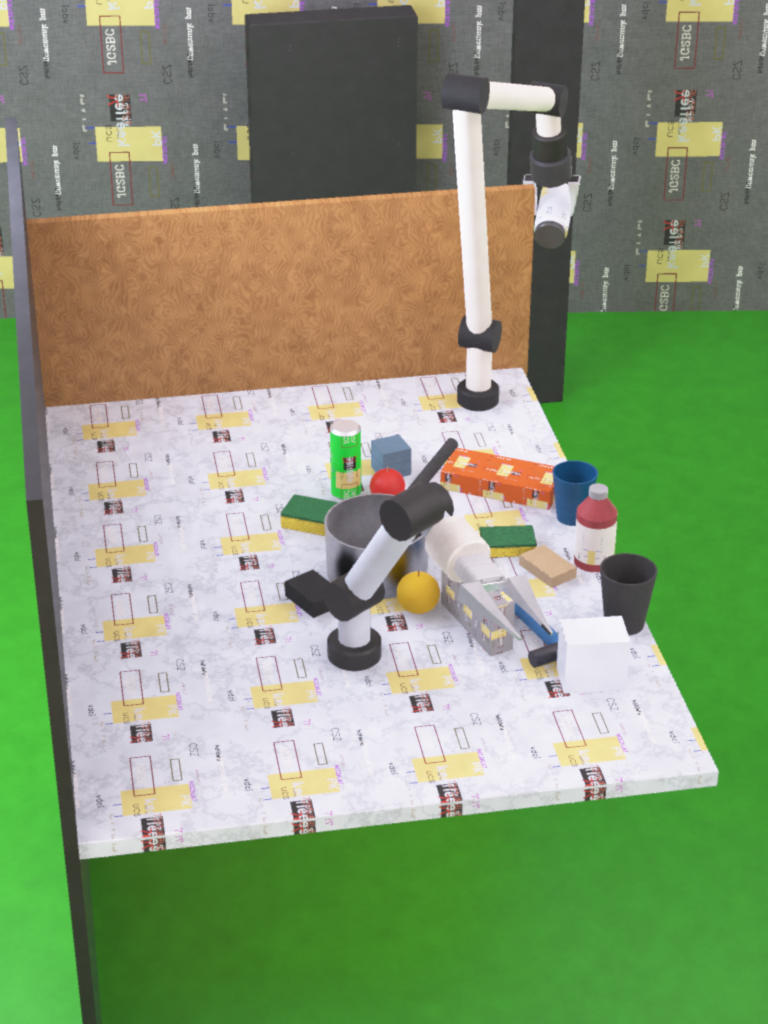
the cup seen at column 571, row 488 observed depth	3.42 m
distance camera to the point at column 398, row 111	5.58 m
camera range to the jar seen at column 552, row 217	4.04 m
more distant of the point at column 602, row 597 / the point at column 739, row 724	The point at column 739, row 724
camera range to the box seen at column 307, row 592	3.25 m
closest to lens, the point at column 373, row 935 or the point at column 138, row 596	The point at column 138, row 596
